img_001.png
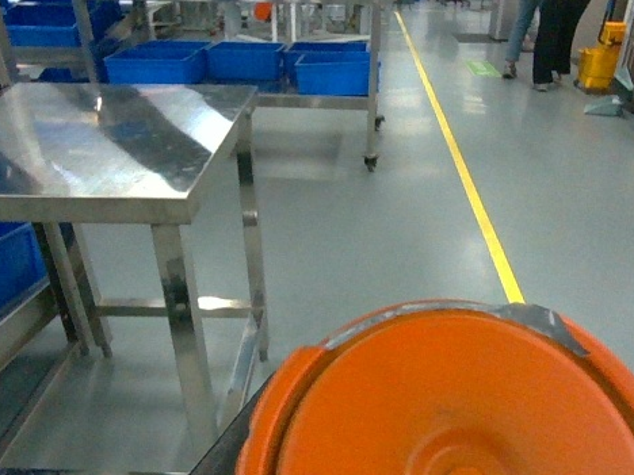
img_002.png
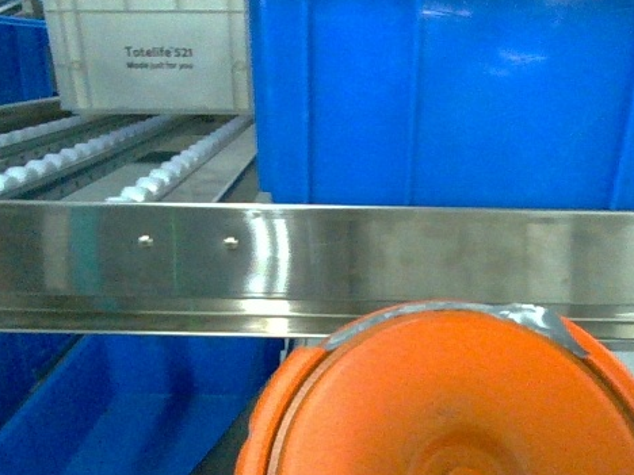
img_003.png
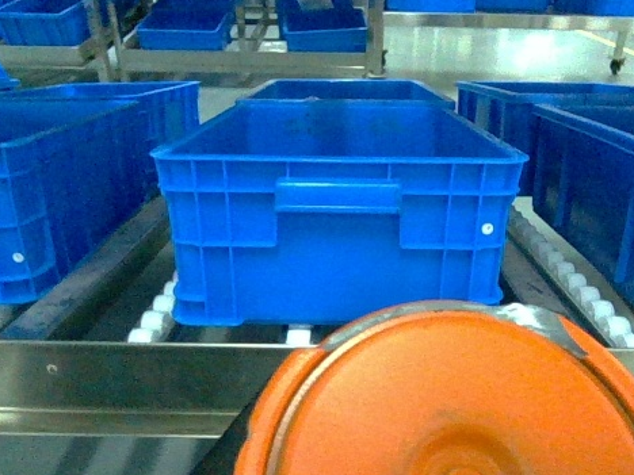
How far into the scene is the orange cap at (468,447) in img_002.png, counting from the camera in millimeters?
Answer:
68 millimeters
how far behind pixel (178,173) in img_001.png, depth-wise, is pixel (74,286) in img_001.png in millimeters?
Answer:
697 millimeters
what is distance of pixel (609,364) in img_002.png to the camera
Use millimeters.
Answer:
68 millimeters
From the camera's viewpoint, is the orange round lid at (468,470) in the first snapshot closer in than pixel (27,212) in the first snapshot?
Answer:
yes
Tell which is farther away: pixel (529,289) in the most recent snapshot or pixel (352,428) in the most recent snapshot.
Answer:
pixel (529,289) in the most recent snapshot
